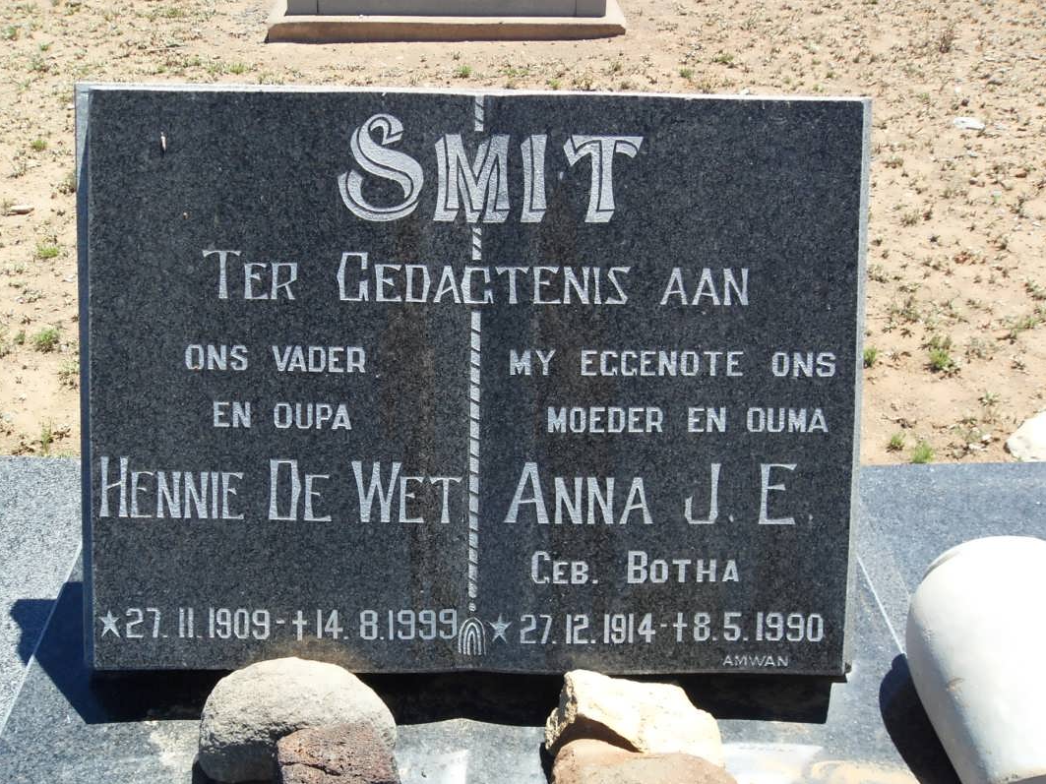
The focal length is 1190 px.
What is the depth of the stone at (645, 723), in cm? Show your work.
Edge pixels: (546, 720), (719, 728)
True size ~ 18.0 cm
Size in pixels = sqrt((719 - 546)**2 + (728 - 720)**2) = 173 px
Depth = focal length * true size / size in pixels = 1190 * 18.0 / 173 = 123.8 cm
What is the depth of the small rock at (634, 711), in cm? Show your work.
Edge pixels: (546, 720), (719, 728)
True size ~ 18.0 cm
Size in pixels = sqrt((719 - 546)**2 + (728 - 720)**2) = 173 px
Depth = focal length * true size / size in pixels = 1190 * 18.0 / 173 = 123.8 cm
